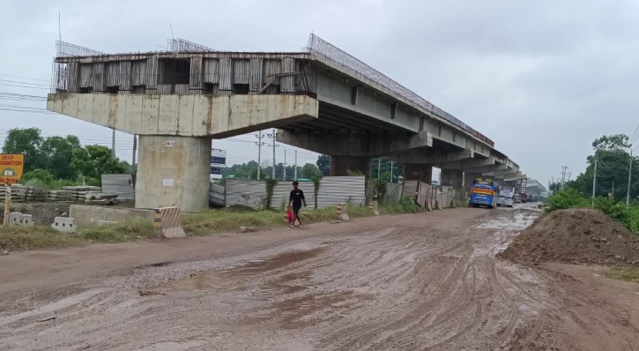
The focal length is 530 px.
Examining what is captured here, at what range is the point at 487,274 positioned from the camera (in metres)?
11.9

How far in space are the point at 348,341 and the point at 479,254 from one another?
10417mm

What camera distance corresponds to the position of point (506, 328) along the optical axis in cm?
713

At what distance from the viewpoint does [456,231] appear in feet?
75.4

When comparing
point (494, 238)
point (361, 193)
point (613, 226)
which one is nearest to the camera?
point (613, 226)

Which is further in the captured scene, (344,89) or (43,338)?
(344,89)

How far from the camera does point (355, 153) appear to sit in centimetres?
4172

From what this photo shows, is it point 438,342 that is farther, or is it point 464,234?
point 464,234

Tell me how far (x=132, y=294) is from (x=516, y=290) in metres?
6.89

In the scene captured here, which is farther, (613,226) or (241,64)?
(241,64)

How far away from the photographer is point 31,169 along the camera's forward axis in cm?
6544

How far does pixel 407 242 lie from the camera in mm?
17844

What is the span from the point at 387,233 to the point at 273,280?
11131 mm

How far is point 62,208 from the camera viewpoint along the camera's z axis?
88.9 feet

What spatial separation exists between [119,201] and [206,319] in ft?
74.6

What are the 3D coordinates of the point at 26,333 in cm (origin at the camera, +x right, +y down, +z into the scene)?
(-327, 176, 589)

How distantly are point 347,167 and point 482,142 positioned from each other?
2751 cm

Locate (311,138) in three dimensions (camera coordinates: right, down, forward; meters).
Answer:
(-0.63, -2.96, 41.88)

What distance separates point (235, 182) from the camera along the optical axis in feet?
92.0

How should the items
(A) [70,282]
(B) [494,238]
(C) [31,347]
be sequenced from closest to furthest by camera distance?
(C) [31,347] < (A) [70,282] < (B) [494,238]

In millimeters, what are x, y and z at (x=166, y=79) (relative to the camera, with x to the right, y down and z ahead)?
(-7310, -4558, 25219)

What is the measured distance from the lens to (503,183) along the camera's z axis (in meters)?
73.8

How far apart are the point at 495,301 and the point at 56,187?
3462 centimetres
